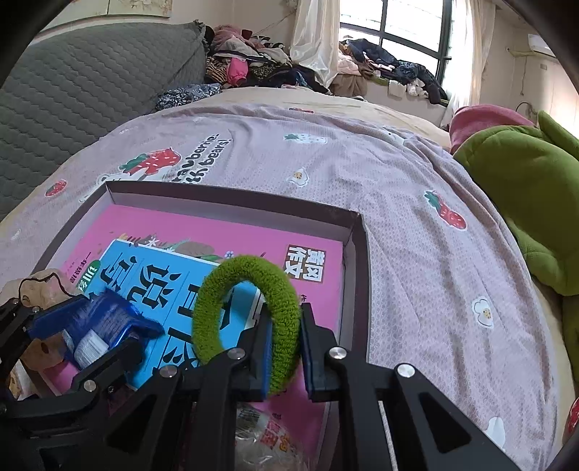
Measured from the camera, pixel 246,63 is 1115 mm away.
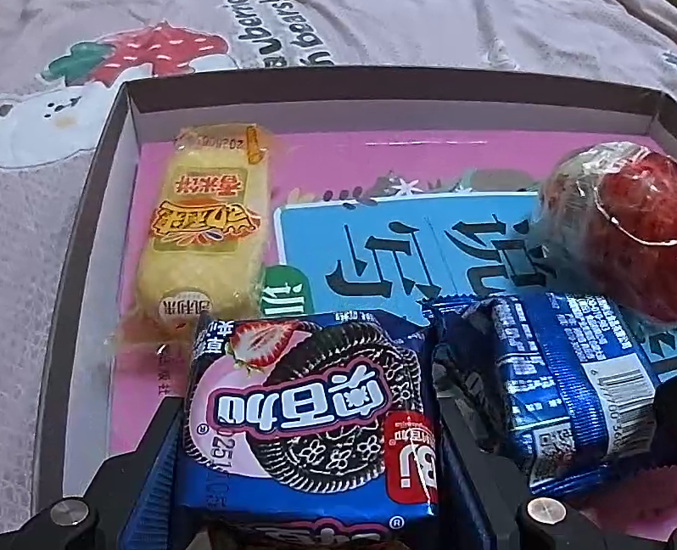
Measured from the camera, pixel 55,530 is 67 mm away.
